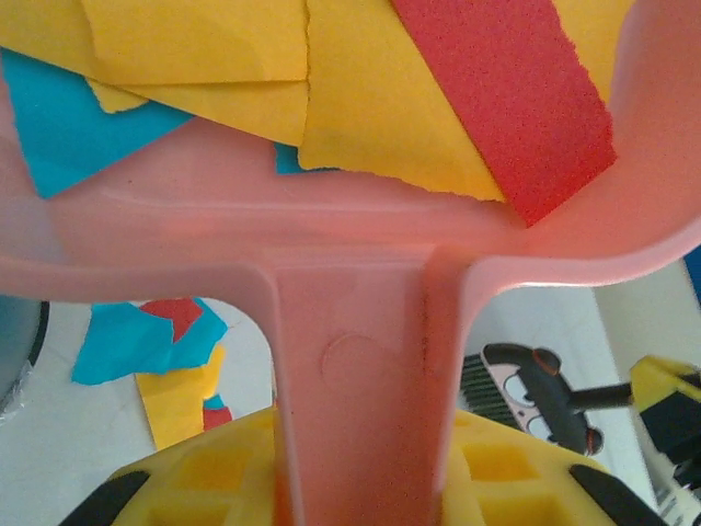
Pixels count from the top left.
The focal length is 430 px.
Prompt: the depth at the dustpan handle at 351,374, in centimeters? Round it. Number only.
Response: 6

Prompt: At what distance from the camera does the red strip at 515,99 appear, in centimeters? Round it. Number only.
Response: 8

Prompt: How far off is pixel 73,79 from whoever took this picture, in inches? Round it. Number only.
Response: 3

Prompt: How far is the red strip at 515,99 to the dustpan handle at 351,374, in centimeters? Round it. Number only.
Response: 6

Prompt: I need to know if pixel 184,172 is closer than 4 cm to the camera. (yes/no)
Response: no

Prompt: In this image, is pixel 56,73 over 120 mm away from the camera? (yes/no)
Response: no

